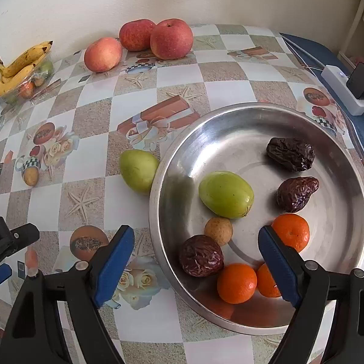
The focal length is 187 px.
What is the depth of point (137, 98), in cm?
22.8
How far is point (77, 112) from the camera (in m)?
0.228
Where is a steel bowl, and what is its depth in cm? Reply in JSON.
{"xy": [344, 261], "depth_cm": 13.4}
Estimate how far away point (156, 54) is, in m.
0.257
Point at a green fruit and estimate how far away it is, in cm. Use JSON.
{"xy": [139, 170], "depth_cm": 15.7}
